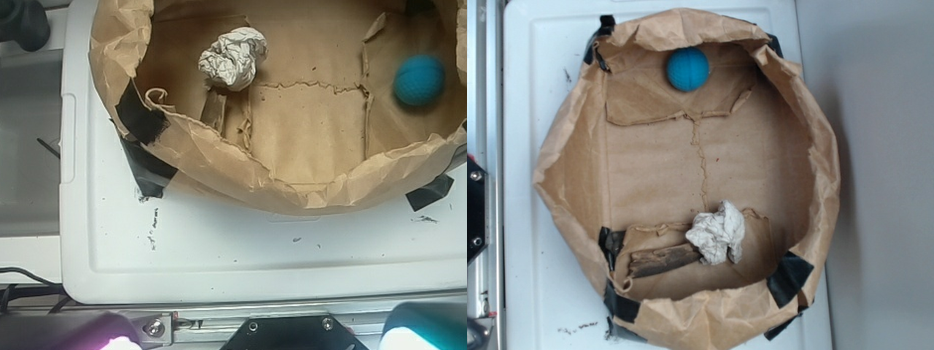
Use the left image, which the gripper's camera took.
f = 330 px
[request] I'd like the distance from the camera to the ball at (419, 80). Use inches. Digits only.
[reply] 10.3
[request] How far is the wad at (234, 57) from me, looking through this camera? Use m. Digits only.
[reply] 0.247
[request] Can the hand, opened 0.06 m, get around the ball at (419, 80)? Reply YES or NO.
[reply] YES
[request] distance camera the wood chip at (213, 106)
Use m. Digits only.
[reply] 0.275
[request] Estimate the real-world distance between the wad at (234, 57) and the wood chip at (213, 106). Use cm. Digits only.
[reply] 4.4
